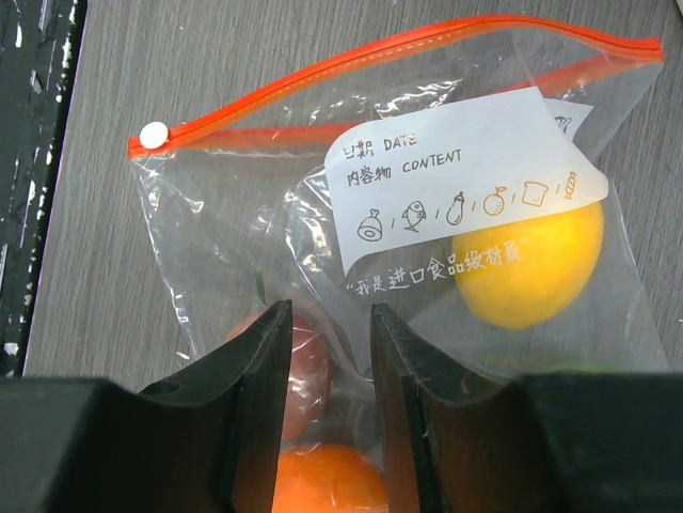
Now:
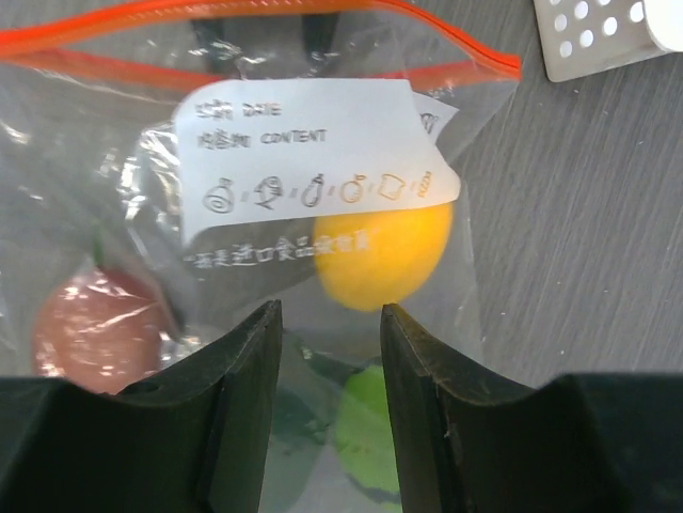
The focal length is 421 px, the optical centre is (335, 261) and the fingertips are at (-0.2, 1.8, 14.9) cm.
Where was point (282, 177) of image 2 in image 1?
[425, 200]
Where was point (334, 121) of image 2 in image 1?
[468, 140]
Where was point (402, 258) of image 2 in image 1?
[555, 265]
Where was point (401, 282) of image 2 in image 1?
[556, 292]
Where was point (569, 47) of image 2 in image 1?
out of view
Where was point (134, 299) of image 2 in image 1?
[301, 332]
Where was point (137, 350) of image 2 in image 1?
[306, 378]
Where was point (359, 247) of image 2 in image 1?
[509, 258]
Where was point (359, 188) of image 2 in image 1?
[501, 200]
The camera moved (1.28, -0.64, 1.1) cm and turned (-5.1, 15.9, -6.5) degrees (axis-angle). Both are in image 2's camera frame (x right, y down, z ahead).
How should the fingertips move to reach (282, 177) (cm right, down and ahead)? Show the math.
In image 1: (425, 200)
Lens distortion: small
Without the rotation = (425, 200) rotated by (5.1, -15.9, 6.5) degrees = (316, 167)
Shift in x = 316 − 282 = 34 px
Pixels from centre = 316 − 335 = -19 px
Depth = (focal length × move right − pixels from centre × move ahead) ÷ shift = (421 × 1.28 − (-19) × 1.1) ÷ 34 = (538.88 − (-20.9)) ÷ 34 = 559.78 ÷ 34 = 16.5 cm
Right of the camera = (x − centre x) × depth ÷ focal length = (282 − 335) × 16.5 ÷ 421 = -2.1 cm
Down from the camera = (y − centre y) × depth ÷ focal length = (177 − 261) × 16.5 ÷ 421 = -3.3 cm
From the fingertips = (right, down, depth) − fingertips = (-2.1, -3.3, 16.5) − (-0.2, 1.8, 14.9) = (-1.9, -5.1, 1.6) cm
Is that point where the fingertips would close? no
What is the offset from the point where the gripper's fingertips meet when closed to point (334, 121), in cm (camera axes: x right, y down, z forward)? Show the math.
In image 1: (468, 140)
Lens distortion: small
Without the rotation = (468, 140) rotated by (5.1, -15.9, 6.5) degrees = (364, 115)
Shift in x = 364 − 334 = 30 px
Pixels from centre = 364 − 335 = 29 px
Depth = (focal length × move right − pixels from centre × move ahead) ÷ shift = (421 × 1.28 − 29 × 1.1) ÷ 30 = (538.88 − 31.9) ÷ 30 = 506.98 ÷ 30 = 16.9 cm
Right of the camera = (x − centre x) × depth ÷ focal length = (334 − 335) × 16.9 ÷ 421 = 0.0 cm
Down from the camera = (y − centre y) × depth ÷ focal length = (121 − 261) × 16.9 ÷ 421 = -5.6 cm
From the fingertips = (right, down, depth) − fingertips = (0.0, -5.6, 16.9) − (-0.2, 1.8, 14.9) = (0.2, -7.4, 2.0) cm
Is that point where the fingertips would close? no
